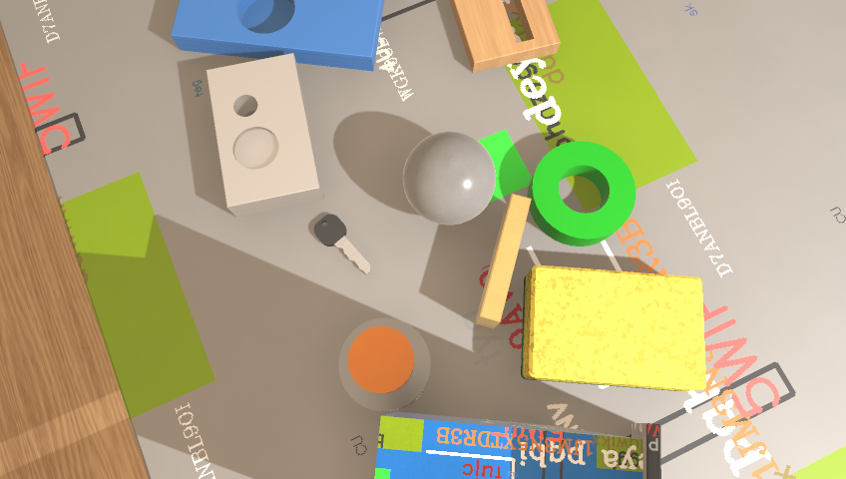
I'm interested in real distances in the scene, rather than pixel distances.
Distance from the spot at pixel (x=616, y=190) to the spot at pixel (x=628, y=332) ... 9.1 cm
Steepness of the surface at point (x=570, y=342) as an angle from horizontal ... 0 deg
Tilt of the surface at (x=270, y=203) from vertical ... 1 deg
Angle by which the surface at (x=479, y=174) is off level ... 38 deg
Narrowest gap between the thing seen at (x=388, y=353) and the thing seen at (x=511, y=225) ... 3.6 cm
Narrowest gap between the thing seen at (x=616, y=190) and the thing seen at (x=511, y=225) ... 0.5 cm
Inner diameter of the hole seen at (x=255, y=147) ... 2.9 cm
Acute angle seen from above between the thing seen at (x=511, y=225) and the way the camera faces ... 15 deg
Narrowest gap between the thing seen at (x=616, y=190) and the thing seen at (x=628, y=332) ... 2.1 cm
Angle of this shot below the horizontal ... 75 deg
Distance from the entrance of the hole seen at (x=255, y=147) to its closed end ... 0.3 cm
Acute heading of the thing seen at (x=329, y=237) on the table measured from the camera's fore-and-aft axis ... 43 deg
